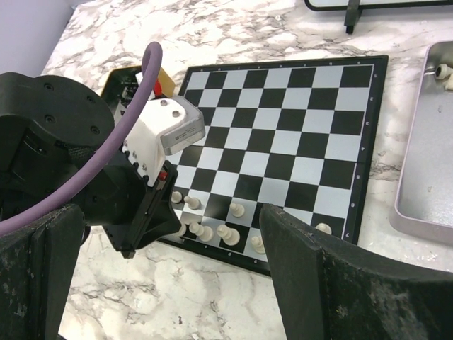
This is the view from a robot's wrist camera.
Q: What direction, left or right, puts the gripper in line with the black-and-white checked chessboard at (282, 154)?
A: Right
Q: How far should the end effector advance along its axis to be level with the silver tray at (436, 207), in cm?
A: Roughly 8.0cm
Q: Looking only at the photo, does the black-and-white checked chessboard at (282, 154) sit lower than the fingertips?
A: No
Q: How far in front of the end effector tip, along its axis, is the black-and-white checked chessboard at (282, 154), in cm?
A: Roughly 17.5cm
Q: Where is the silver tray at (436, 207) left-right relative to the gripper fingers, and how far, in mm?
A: Right: 252mm
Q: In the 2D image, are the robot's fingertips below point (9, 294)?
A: No
